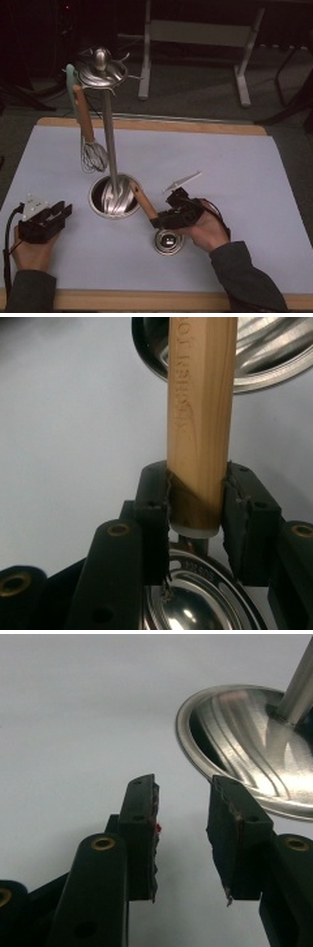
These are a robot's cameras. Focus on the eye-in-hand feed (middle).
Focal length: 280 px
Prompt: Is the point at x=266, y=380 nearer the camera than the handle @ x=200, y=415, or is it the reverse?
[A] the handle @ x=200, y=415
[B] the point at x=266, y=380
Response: A

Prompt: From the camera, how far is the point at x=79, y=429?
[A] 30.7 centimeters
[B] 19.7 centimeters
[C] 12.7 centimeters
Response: B

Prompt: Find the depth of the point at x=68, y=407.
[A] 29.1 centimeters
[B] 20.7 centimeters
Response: B

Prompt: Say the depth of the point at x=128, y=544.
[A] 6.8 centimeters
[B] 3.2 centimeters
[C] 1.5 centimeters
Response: A

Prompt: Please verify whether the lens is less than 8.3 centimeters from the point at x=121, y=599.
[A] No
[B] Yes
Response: B

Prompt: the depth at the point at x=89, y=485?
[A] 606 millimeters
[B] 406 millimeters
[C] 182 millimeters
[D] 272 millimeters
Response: C

